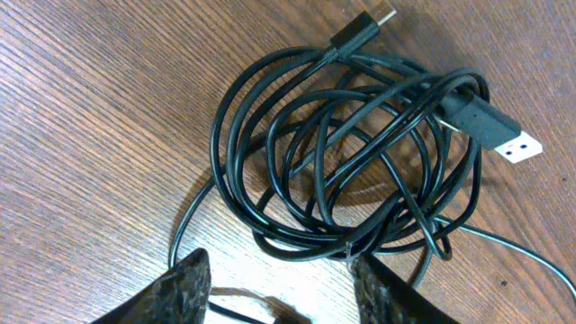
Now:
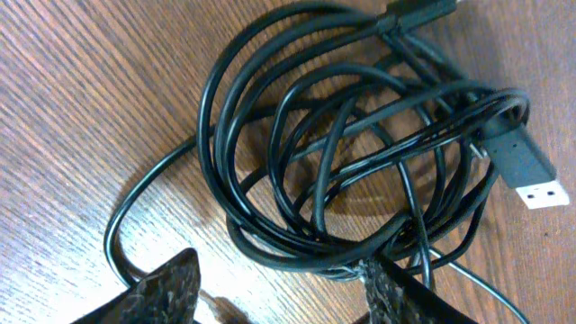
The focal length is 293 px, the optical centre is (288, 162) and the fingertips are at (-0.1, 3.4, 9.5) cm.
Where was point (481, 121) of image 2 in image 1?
[435, 104]
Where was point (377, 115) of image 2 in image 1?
[351, 121]
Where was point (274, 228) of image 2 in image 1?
[291, 231]
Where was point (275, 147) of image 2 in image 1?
[273, 169]
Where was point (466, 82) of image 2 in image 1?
[416, 76]
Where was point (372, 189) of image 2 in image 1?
[371, 180]
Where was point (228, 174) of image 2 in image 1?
[245, 198]
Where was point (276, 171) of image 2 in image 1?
[280, 187]
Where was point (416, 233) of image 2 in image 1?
[411, 211]
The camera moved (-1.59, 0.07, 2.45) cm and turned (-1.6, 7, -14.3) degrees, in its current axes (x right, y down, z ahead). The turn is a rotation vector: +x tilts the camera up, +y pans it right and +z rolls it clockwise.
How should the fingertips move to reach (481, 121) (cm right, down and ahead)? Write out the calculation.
Match in image 1: (435, 104)
Lens distortion: small
Corrected for the turn = (435, 104) rotated by (1.6, -7, 14.3) degrees = (403, 131)
Disparity in x = 403 - 481 = -78 px
Pixels from centre = 403 - 288 = 115 px
Depth = (focal length · move right - pixels from centre · move ahead) / disparity = (293 · (-1.59) - 115 · 2.45) / (-78) = (-465.87 - 281.75) / (-78) = -747.62 / (-78) = 9.6 cm
Right of the camera = (x - centre x) · depth / focal length = (481 - 288) · 9.6 / 293 = 6.3 cm
Down from the camera = (y - centre y) · depth / focal length = (121 - 162) · 9.6 / 293 = -1.3 cm
Offset = (right, down, depth) - fingertips = (6.3, -1.3, 9.6) - (-0.1, 3.4, 9.5) = (6.4, -4.7, 0.1) cm
Would closing now pinch that exact spot? no
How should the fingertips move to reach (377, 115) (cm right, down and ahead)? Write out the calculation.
Match in image 1: (351, 121)
Lens distortion: small
Corrected for the turn = (351, 121) rotated by (1.6, -7, 14.3) degrees = (324, 126)
Disparity in x = 324 - 377 = -53 px
Pixels from centre = 324 - 288 = 36 px
Depth = (focal length · move right - pixels from centre · move ahead) / disparity = (293 · (-1.59) - 36 · 2.45) / (-53) = (-465.87 - 88.2) / (-53) = -554.07 / (-53) = 10.5 cm
Right of the camera = (x - centre x) · depth / focal length = (377 - 288) · 10.5 / 293 = 3.2 cm
Down from the camera = (y - centre y) · depth / focal length = (115 - 162) · 10.5 / 293 = -1.7 cm
Offset = (right, down, depth) - fingertips = (3.2, -1.7, 10.5) - (-0.1, 3.4, 9.5) = (3.3, -5.1, 1.0) cm
Would closing now pinch that exact spot? no
